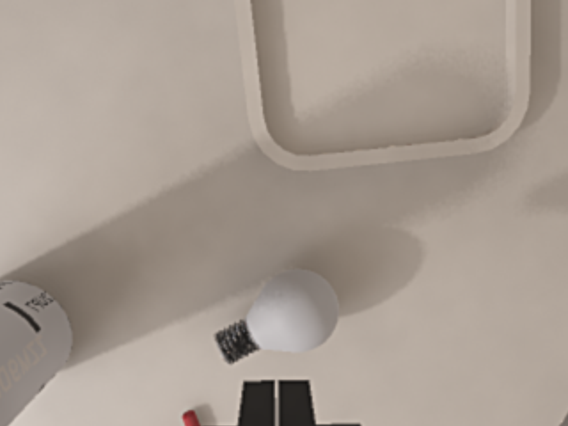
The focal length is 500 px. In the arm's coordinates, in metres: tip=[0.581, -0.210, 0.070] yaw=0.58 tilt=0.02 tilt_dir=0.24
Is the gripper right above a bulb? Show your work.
Bulb: at (283, 318)
Going straight down, the gripper lands at: (274, 337)
Gap right in the picture ≈ 0.004 m
Gap up in the picture ≈ 0.009 m
Picture right, in the arm's axes = (cos(yaw), sin(yaw)) = (cos(0.58), sin(0.58)) = (0.836, 0.548)
Picture up, in the arm's axes = (-sin(yaw), cos(yaw)) = (-0.548, 0.836)
Move = gap right * picture right + gap up * picture up = 0.004 * (0.836, 0.548) + 0.009 * (-0.548, 0.836) = (-0.002, 0.010) m
Goal = tip + move = (0.581, -0.210) + (-0.002, 0.010) = (0.579, -0.200) m
Distance to move = sqrt((-0.002)^2 + 0.010^2) = 0.010 m
Lined up (within 0.02 m)? 0.010 < 0.02, so yes
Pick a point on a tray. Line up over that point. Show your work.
Tray: at (382, 36)
Going straight down, the gripper lands at: (274, 337)
Gap right in the picture ≈ 0.049 m
Gap up in the picture ≈ 0.127 m
Picture right, in the arm's axes = (cos(yaw), sin(yaw)) = (cos(0.58), sin(0.58)) = (0.836, 0.548)
Picture up, in the arm's axes = (-sin(yaw), cos(yaw)) = (-0.548, 0.836)
Move = gap right * picture right + gap up * picture up = 0.049 * (0.836, 0.548) + 0.127 * (-0.548, 0.836) = (-0.029, 0.133) m
Goal = tip + move = (0.581, -0.210) + (-0.029, 0.133) = (0.552, -0.077) m
Distance to move = sqrt((-0.029)^2 + 0.133^2) = 0.136 m
Lined up to begin with (within 0.02 m)? 0.136 >= 0.02, so no
